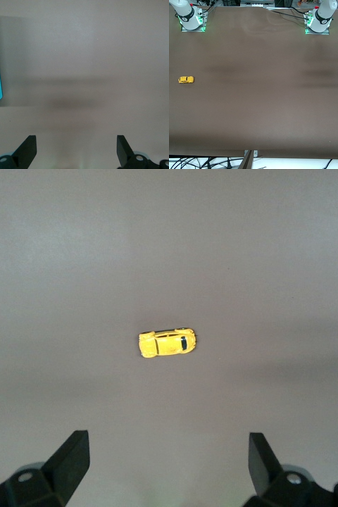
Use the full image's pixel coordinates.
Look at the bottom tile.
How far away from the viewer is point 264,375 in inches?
20.58

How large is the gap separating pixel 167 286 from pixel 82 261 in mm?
161

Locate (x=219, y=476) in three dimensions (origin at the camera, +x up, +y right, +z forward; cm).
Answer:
(-30.4, 11.1, 58.7)

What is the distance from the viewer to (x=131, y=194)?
1.554 ft

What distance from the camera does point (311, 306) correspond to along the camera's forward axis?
48.3 cm

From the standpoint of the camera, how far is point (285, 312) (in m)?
0.491

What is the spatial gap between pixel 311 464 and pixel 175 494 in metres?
0.307

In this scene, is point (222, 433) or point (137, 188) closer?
point (137, 188)

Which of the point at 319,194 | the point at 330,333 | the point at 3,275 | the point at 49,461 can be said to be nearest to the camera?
the point at 49,461

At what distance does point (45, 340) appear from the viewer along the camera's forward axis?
55.4cm

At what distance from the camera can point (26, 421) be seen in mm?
604

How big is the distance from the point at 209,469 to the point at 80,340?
38.6 centimetres

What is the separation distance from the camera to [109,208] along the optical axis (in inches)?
19.00

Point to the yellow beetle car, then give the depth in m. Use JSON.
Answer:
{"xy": [166, 343], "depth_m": 0.497}

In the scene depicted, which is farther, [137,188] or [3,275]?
[3,275]

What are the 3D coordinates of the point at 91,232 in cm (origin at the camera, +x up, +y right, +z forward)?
(18.8, -13.8, 49.6)

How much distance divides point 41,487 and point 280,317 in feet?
1.553

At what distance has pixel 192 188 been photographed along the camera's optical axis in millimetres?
460
